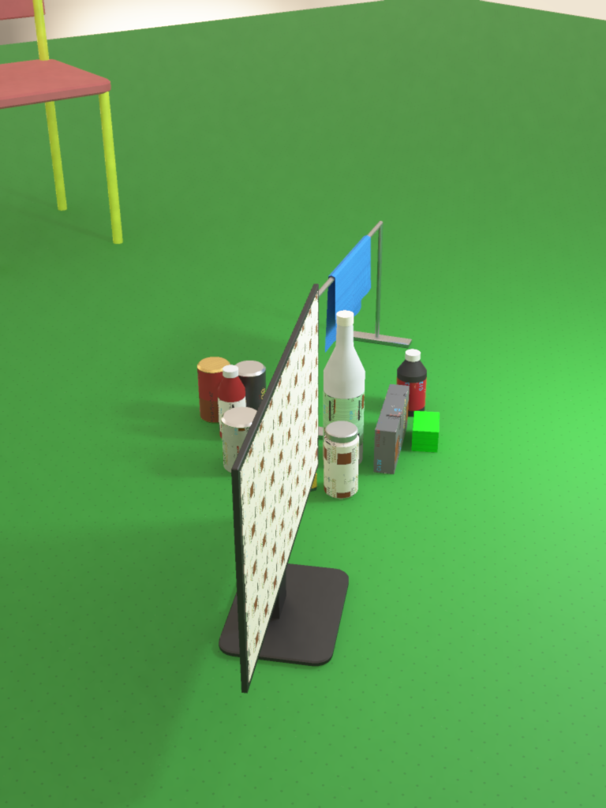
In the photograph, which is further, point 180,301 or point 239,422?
point 180,301

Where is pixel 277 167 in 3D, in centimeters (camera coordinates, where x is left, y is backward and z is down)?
(9.1, -368.9, -84.3)

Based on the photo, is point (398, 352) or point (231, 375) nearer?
point (231, 375)

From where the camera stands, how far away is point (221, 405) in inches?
79.01

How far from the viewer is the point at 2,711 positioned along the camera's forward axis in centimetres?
141.6

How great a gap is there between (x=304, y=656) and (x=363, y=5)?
6377 mm

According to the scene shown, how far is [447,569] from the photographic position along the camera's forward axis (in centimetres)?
168.2

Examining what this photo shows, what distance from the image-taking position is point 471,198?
337.0 centimetres

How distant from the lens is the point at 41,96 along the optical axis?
2.70m

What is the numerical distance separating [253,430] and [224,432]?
68.3 cm

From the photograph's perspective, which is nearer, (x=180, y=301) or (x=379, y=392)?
(x=379, y=392)

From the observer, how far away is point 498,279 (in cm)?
276.2

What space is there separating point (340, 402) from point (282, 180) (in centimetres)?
184.7

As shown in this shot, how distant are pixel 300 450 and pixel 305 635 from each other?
0.27 metres

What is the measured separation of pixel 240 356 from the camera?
236.8 cm

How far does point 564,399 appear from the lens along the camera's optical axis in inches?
85.82

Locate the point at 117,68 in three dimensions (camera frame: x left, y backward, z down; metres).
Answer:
(0.939, -5.249, -1.705)

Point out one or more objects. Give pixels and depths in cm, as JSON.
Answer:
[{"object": "block", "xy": [425, 432], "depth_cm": 197.7}, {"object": "box", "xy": [390, 429], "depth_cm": 189.2}]
